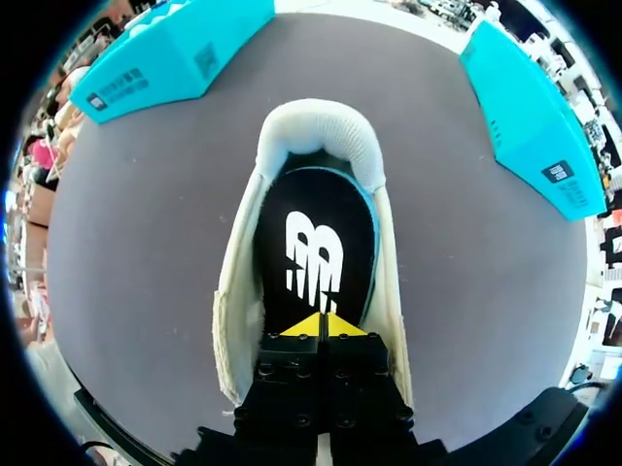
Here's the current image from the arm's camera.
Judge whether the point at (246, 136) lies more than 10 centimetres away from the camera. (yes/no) Yes
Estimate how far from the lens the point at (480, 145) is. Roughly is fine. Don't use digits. Twenty centimetres
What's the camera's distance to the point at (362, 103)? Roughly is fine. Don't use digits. Nineteen centimetres
